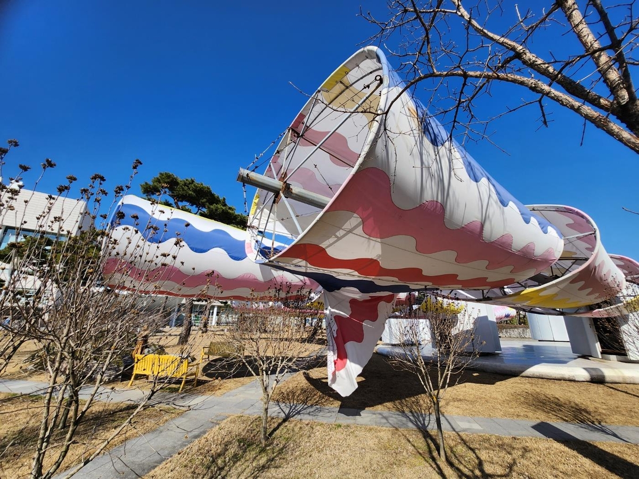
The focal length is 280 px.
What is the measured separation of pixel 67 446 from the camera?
205 centimetres

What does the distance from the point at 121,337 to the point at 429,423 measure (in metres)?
6.21

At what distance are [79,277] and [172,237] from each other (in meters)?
4.26

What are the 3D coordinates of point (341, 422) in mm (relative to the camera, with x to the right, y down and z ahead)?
(460, 3910, 5863)

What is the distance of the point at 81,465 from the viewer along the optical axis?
6.61 feet

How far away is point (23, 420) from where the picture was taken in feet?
17.9

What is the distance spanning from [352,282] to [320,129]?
3.18m

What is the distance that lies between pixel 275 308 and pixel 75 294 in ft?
14.0

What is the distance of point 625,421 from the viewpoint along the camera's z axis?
6.21m

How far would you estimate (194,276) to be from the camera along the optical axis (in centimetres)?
697

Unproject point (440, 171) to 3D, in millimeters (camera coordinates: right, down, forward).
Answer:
(1494, -844, 3393)

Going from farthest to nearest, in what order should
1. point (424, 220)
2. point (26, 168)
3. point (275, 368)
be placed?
point (275, 368) → point (424, 220) → point (26, 168)

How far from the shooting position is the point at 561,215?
7.99m

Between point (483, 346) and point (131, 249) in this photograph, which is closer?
point (131, 249)

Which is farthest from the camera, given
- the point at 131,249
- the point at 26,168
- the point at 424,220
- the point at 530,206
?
the point at 530,206

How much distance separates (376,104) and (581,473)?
6.55 meters

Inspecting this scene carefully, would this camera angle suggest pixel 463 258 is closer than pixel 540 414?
Yes

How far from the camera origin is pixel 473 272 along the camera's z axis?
5.01 m

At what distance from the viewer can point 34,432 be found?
16.0ft

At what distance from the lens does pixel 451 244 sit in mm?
3982

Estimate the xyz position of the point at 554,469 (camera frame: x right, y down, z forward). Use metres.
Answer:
(3.58, 3.51, 4.19)

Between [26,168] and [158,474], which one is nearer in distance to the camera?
[26,168]

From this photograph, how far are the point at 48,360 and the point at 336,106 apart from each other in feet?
16.4
